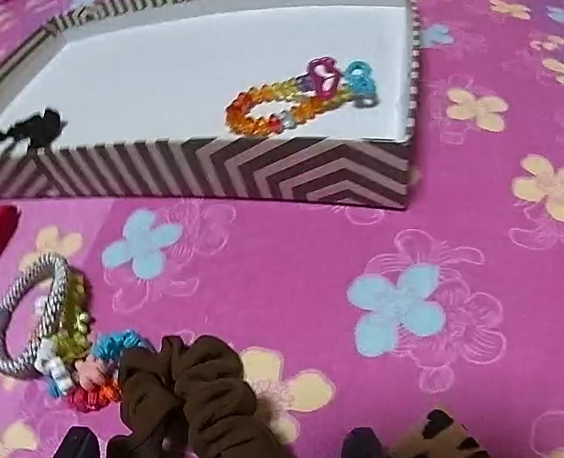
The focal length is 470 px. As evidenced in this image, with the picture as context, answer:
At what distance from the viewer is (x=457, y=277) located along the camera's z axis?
0.557 feet

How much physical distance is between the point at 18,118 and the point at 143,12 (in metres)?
0.145

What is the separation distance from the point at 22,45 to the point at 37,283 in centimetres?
27.9

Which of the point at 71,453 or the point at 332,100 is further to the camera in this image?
the point at 332,100

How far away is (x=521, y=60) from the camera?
26.9 centimetres

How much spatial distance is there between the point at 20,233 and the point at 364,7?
0.961ft

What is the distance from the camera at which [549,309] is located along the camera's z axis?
154 mm

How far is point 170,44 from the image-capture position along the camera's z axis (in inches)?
13.63

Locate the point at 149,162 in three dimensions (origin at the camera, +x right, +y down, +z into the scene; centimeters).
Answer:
(-5.8, -3.1, 20.4)

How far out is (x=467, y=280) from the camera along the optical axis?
16.8 cm

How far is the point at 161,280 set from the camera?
191mm

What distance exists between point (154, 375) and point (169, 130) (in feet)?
0.530

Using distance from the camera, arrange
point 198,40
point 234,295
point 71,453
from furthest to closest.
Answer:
point 198,40
point 234,295
point 71,453

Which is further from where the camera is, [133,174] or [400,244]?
[133,174]

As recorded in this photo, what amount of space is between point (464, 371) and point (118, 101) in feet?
0.878

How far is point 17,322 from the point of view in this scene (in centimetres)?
18.9

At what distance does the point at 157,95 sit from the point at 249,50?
72 millimetres

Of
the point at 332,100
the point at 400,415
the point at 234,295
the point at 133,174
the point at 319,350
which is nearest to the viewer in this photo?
the point at 400,415

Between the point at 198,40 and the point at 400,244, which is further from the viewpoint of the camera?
the point at 198,40

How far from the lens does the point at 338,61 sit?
0.933 feet

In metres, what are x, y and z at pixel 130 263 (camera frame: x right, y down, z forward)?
(-0.067, 0.014, 0.200)

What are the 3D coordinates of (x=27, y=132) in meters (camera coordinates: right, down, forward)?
(-0.174, -0.076, 0.292)

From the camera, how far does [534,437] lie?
0.125 m
